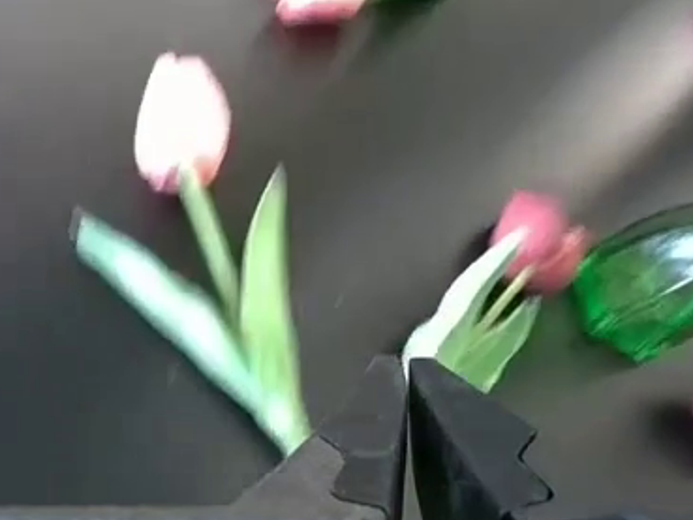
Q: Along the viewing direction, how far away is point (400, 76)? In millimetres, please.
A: Maybe 321 millimetres.
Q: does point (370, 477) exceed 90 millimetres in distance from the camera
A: nope
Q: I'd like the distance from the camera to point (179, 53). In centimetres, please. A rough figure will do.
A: Maybe 27 centimetres.
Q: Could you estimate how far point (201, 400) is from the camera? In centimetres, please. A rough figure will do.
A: I'd estimate 20 centimetres.
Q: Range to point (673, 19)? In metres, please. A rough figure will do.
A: Its depth is about 0.47 metres.
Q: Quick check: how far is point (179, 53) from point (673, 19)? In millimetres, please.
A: approx 392 millimetres
